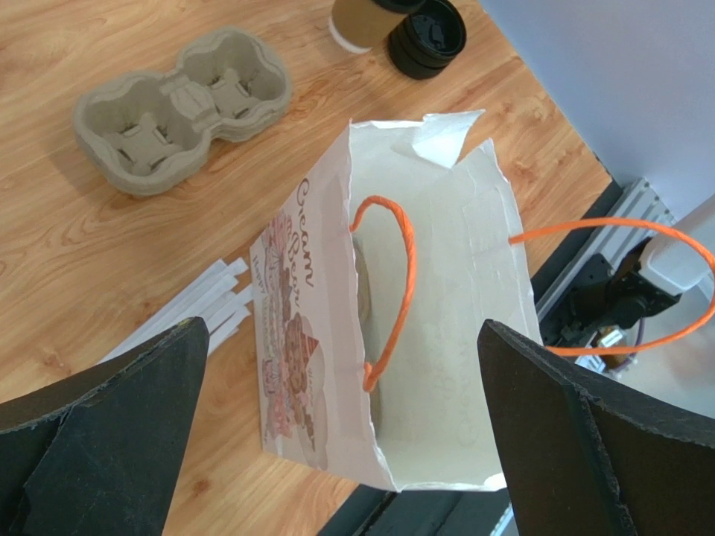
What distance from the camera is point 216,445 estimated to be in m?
0.46

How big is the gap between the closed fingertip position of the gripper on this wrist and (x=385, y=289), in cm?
34.2

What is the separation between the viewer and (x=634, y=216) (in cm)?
81.1

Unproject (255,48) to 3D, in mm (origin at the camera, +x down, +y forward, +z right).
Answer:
(-232, 507, -108)

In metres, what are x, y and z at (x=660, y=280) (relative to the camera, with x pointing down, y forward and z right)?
(0.014, 0.553, 0.343)

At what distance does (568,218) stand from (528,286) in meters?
0.49

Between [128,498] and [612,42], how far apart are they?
879mm

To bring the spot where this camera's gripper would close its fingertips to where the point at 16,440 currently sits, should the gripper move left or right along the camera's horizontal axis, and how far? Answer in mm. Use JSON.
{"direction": "left", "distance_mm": 41}

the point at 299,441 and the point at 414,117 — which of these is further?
the point at 414,117

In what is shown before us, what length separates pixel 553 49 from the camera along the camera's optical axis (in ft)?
2.65

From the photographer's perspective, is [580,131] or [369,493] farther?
[580,131]

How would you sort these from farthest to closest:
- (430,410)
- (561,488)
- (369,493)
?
(369,493), (430,410), (561,488)

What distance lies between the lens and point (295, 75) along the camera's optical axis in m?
0.60

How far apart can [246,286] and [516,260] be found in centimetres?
28.6

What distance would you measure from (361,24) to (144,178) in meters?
0.28

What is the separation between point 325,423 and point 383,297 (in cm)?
21.2

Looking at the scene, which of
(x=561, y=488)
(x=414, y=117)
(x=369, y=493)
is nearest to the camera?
(x=561, y=488)

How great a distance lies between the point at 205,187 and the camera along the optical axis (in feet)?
1.69

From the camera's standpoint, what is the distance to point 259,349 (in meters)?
0.49

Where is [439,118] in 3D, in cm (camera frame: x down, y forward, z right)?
(-9.8, 32.0, 5.4)

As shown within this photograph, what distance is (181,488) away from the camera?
0.43 meters

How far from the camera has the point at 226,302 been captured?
49.0 cm

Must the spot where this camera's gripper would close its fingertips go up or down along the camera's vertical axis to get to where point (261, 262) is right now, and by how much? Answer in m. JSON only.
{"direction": "up", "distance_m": 0.026}

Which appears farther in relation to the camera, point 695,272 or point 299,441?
point 695,272

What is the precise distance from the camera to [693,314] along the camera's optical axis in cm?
81.4

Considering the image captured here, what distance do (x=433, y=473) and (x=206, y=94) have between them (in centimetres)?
39.8

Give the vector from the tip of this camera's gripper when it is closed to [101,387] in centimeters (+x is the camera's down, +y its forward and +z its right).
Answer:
(0.2, -6.0, -4.3)
